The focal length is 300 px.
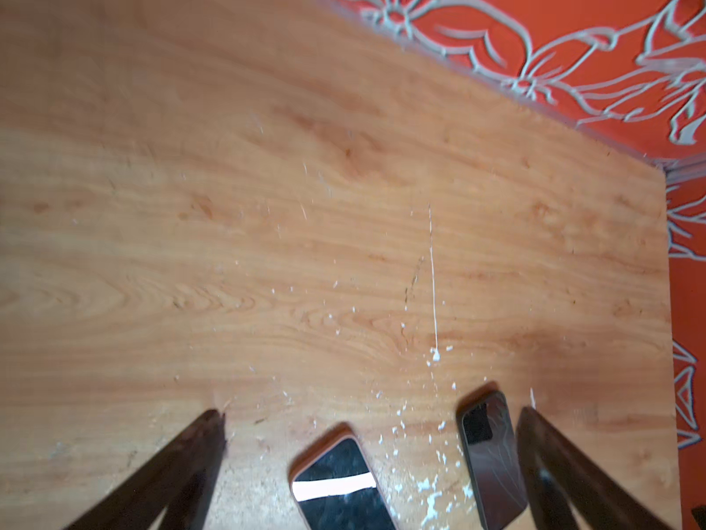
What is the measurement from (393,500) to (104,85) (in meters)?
0.47

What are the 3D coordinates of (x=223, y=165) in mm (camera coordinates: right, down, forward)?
(-126, -91, 291)

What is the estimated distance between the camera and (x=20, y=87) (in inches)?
9.52

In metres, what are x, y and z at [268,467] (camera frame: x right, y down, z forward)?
(-0.080, 0.179, 0.289)

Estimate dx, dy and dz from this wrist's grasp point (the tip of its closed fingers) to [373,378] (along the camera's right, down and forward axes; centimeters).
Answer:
(2.0, 6.9, 23.5)

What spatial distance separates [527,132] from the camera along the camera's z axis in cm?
44.9

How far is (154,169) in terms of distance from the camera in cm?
27.1

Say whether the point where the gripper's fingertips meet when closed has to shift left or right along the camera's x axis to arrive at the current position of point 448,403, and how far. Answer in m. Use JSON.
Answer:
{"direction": "right", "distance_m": 0.114}

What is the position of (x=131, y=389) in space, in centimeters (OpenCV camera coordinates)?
(-18.3, 9.6, 25.6)

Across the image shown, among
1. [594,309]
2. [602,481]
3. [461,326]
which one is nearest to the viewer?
[602,481]

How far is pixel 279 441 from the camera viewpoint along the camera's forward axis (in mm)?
294

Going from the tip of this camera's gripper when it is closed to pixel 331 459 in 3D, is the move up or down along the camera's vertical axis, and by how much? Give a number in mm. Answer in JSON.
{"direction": "down", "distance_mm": 132}

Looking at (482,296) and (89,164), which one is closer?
(89,164)

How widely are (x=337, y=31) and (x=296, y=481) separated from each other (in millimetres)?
455

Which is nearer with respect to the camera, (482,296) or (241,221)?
(241,221)

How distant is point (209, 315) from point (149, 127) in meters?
0.17

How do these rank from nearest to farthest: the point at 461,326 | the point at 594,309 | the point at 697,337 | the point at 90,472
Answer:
1. the point at 90,472
2. the point at 461,326
3. the point at 594,309
4. the point at 697,337

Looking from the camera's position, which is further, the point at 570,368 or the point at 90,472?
the point at 570,368

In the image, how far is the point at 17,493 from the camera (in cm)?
22.9

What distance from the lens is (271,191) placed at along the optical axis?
30.5 centimetres

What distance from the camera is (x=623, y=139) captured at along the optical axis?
0.55 metres

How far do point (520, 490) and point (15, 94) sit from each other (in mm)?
396

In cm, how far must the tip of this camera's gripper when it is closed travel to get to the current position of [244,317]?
22.0

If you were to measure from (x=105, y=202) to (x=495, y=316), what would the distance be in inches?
17.43

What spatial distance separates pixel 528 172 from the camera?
0.44m

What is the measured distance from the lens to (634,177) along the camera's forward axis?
546 mm

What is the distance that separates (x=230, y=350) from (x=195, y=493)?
0.21 meters
